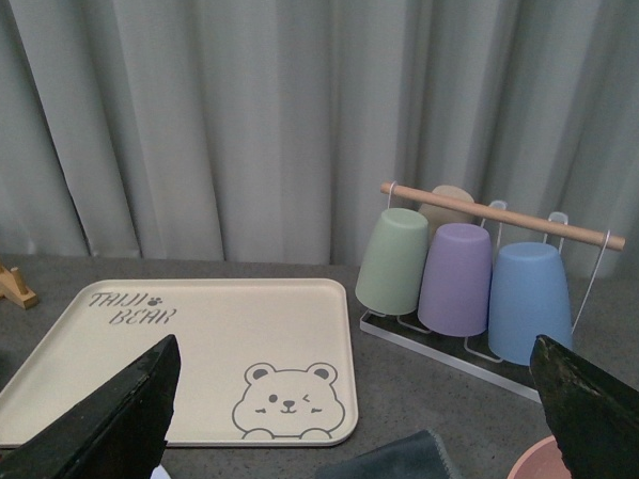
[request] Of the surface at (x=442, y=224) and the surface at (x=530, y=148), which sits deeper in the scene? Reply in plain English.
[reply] Given the surface at (x=442, y=224) and the surface at (x=530, y=148), the farther one from the lens is the surface at (x=530, y=148).
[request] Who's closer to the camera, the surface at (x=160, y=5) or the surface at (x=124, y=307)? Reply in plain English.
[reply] Looking at the surface at (x=160, y=5) and the surface at (x=124, y=307), what sits nearer the lens is the surface at (x=160, y=5).
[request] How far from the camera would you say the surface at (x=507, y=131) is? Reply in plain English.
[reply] The z-distance from the camera to the surface at (x=507, y=131) is 61.3 cm.
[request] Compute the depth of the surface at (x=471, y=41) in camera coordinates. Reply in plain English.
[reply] From the viewpoint of this photo, the surface at (x=471, y=41) is 53.8 cm away.
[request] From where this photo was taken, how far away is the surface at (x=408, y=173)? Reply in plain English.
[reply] Along the camera's viewing axis, the surface at (x=408, y=173) is 63.2 cm out.
